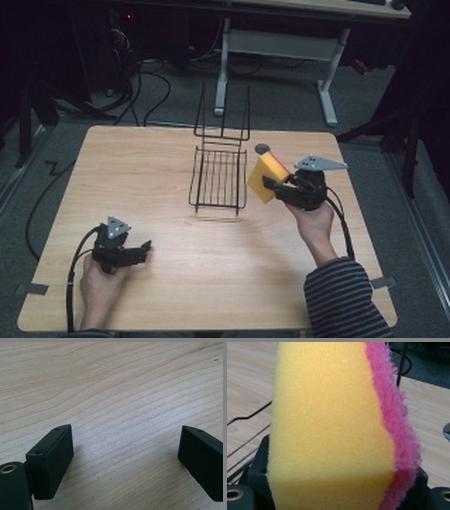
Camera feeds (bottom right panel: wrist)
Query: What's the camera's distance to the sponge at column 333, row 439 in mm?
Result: 45
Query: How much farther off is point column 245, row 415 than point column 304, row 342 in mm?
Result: 319
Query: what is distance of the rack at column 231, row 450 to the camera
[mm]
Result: 329
